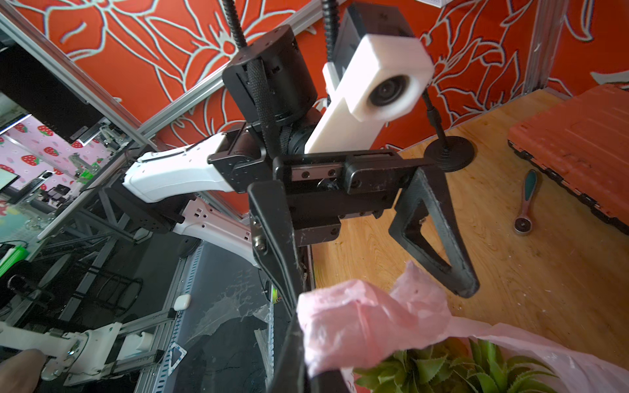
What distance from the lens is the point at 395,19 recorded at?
0.122 metres

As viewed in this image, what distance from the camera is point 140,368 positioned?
26.15 inches

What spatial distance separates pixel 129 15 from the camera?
1.503ft

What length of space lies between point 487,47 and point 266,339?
0.885 m

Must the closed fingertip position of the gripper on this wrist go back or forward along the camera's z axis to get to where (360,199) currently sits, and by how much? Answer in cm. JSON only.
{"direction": "forward", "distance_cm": 7.2}

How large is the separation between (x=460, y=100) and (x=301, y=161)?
721mm

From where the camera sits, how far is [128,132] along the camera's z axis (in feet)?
1.938

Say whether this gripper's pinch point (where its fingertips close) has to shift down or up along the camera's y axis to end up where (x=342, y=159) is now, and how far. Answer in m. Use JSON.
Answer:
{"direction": "up", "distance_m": 0.072}

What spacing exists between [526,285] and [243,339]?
608mm

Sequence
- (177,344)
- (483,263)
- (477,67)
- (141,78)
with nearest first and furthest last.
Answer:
1. (483,263)
2. (141,78)
3. (477,67)
4. (177,344)

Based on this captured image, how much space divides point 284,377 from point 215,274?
791 mm

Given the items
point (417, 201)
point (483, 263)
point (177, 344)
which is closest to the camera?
point (417, 201)

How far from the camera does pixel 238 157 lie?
0.813 ft

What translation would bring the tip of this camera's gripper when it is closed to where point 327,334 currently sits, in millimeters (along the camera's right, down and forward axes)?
(6, -6, -21)

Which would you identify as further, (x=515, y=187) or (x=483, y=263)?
(x=515, y=187)

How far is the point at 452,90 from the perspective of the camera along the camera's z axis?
2.064 feet

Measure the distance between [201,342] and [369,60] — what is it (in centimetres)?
76.0

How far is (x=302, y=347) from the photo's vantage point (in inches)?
2.78

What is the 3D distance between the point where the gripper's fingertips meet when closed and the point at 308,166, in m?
0.083

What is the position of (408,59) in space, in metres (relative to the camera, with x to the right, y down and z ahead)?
(0.051, -0.062, 0.111)

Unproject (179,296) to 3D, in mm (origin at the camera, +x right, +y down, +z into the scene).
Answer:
(-437, 334, 748)

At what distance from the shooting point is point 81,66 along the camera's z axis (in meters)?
0.511

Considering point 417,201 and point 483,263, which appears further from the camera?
point 483,263

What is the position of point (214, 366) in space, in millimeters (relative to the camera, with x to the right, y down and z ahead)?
(-236, 416, 559)

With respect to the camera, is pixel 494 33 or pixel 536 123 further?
pixel 494 33

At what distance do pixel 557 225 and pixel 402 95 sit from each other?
0.508m

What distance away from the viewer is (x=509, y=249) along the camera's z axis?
1.370 ft
